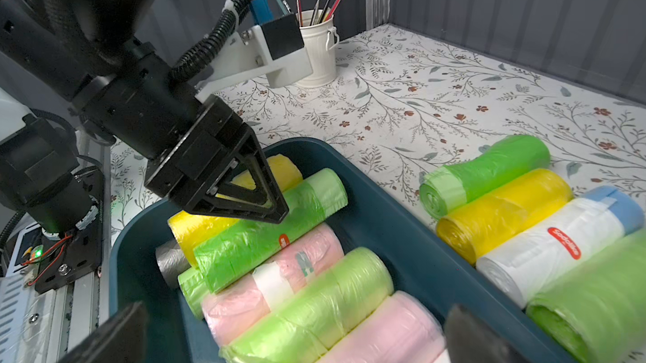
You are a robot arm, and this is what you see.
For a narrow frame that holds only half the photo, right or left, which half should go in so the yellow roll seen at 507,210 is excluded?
left
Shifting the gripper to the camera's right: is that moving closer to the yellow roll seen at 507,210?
yes
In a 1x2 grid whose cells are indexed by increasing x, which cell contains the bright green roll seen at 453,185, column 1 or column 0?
column 1
